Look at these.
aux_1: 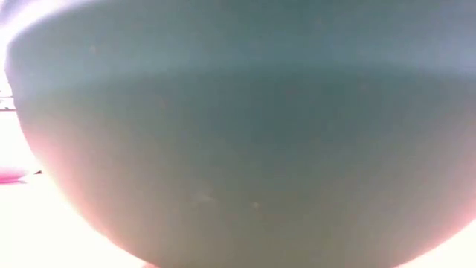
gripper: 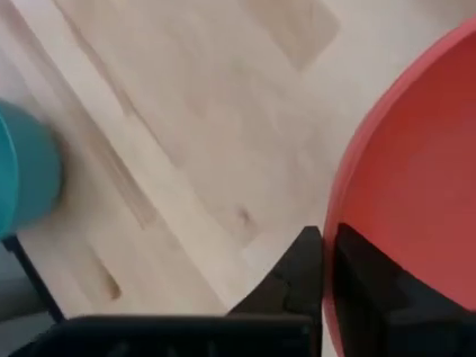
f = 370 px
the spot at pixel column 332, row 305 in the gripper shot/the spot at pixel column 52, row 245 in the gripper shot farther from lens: The spot at pixel column 52, row 245 in the gripper shot
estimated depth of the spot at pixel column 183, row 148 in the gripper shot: 34.7 centimeters
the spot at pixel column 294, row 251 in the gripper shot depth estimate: 8.4 centimeters
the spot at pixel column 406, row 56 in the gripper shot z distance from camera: 25.1 centimeters
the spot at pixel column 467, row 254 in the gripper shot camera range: 12.7 centimeters
